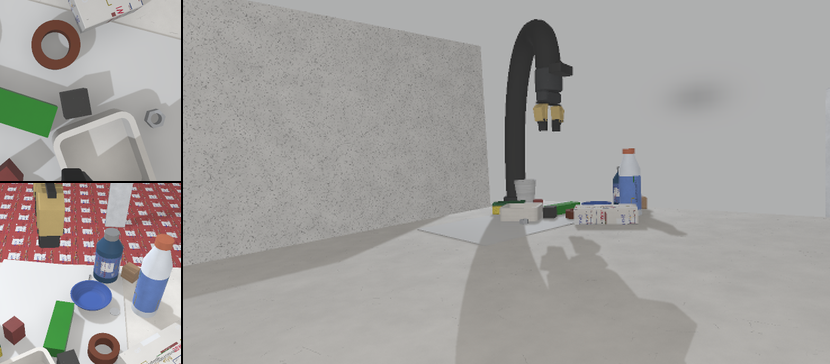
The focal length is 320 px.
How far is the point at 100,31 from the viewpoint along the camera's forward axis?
1.201 feet

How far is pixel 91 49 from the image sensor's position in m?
0.365

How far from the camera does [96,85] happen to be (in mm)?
368

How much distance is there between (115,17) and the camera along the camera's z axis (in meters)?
0.336

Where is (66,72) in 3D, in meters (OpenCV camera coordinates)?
(-0.027, -0.020, 0.361)

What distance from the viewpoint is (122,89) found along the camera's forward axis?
373mm

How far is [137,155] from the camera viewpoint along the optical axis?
1.188ft

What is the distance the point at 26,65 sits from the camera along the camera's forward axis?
0.353 m

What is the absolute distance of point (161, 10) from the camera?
38.0 cm

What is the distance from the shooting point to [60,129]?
34.9 cm
